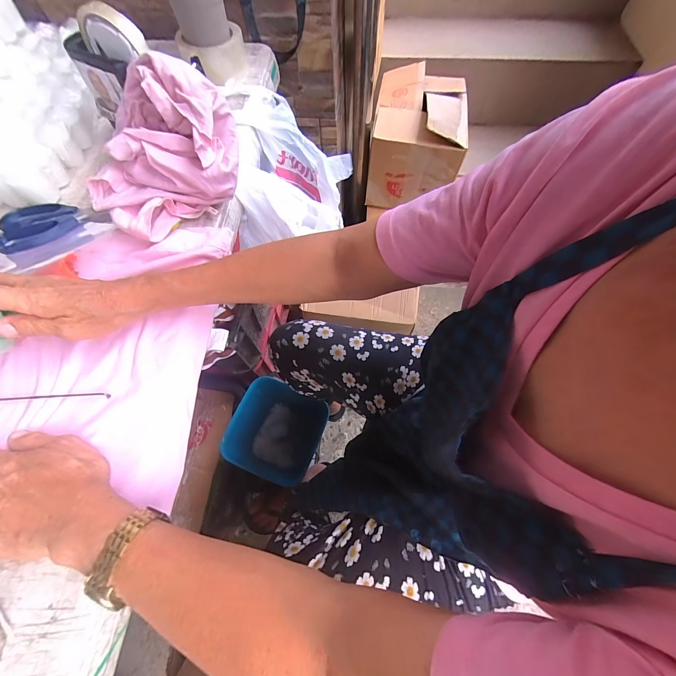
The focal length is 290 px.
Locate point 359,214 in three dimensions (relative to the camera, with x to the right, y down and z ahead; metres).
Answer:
(0.084, -0.478, 1.141)

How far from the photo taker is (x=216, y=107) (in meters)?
0.331

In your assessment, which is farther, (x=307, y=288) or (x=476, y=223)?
(x=307, y=288)

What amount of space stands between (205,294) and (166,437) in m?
0.143

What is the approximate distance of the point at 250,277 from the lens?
0.292 metres

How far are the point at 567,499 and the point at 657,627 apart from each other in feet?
0.148

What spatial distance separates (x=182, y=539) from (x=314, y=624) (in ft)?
0.342

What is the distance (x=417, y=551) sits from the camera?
34.7 centimetres

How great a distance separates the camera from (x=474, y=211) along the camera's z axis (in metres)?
0.201

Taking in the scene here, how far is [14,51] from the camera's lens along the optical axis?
0.471 metres

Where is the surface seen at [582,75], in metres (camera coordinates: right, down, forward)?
(0.899, -0.963, 1.080)

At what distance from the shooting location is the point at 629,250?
14.2 centimetres

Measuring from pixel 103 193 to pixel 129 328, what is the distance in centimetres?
18.7

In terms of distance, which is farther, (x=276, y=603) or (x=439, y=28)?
(x=439, y=28)

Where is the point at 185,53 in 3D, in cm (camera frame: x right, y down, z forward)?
(-24.8, -46.2, 47.9)

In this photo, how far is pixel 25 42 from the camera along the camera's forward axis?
49.2cm

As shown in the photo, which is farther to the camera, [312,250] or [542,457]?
[312,250]

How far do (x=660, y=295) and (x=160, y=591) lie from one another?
0.991 feet

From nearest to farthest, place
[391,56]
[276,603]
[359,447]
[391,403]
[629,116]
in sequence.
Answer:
[629,116] → [276,603] → [391,403] → [359,447] → [391,56]

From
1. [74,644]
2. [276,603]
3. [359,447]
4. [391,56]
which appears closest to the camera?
[276,603]

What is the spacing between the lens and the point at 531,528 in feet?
0.533

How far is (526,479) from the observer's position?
161mm

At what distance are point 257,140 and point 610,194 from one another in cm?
50.2
